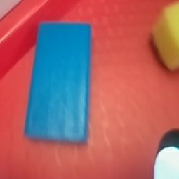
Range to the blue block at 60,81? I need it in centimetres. Approximately 12.4 centimetres.
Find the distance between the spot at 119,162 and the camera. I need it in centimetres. Somewhere near 12.7 centimetres.
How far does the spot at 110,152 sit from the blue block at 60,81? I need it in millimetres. Close to 46 millimetres.
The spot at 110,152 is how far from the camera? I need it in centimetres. About 12.8 centimetres from the camera.
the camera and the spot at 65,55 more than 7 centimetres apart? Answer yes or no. yes
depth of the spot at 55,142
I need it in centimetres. Depth: 12.8 centimetres.
